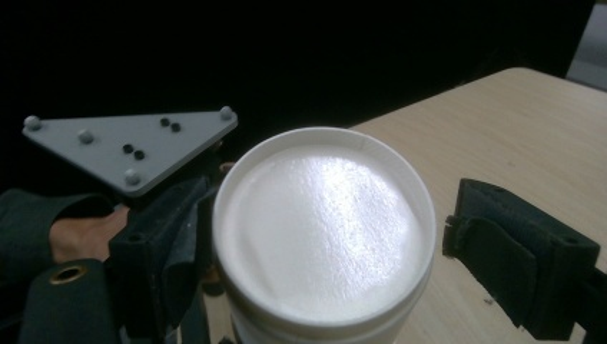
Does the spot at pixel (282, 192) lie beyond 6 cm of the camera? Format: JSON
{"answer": true}
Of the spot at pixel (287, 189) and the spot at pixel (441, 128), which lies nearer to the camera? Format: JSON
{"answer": "spot at pixel (287, 189)"}
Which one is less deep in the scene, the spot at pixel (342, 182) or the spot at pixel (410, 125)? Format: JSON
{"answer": "spot at pixel (342, 182)"}
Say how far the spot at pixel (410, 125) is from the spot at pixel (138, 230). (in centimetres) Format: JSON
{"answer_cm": 43}
